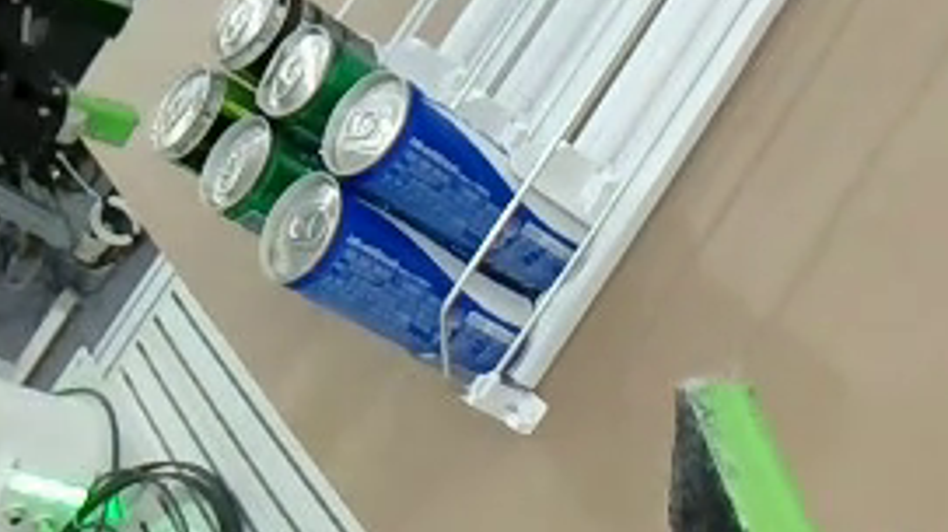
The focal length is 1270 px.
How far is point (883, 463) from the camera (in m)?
0.451
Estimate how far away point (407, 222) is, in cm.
55.3
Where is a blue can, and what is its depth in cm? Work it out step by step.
Pixel: (330, 246)
Edge pixels: (363, 323), (419, 234)
Size in the image = √((419 - 363)² + (323 - 234)²) = 105 px
Real size ≈ 4.8 cm
Depth = focal length × real size / size in the image = 1270 × 4.8 / 105 = 58.1 cm
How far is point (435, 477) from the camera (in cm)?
61.6
